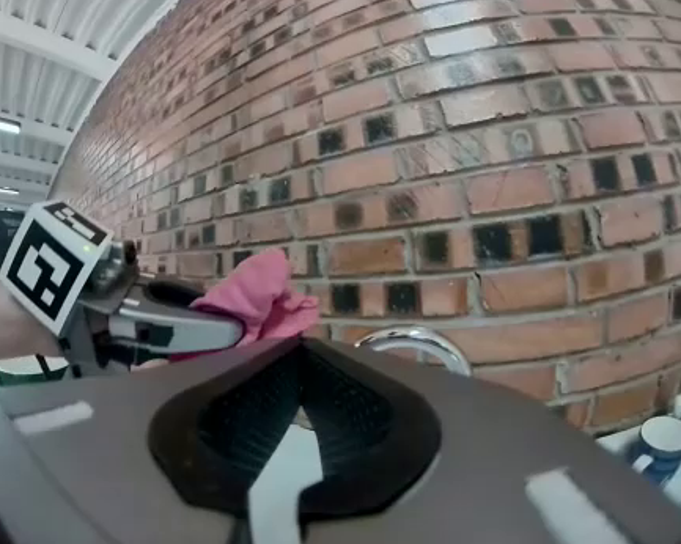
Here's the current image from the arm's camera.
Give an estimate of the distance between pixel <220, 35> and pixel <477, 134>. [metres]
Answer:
0.725 m
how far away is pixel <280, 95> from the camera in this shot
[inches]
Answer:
14.1 in
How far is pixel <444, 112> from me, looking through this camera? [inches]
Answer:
10.7 in
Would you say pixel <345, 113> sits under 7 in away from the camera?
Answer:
no
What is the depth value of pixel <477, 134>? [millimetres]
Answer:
263 mm
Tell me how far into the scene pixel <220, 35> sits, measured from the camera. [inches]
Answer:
16.1 in
